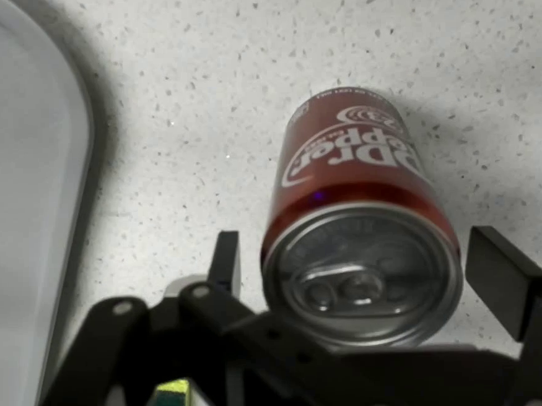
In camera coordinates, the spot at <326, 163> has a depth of 136 mm.
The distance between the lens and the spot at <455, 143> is 210 mm.
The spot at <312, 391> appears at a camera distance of 75 mm.
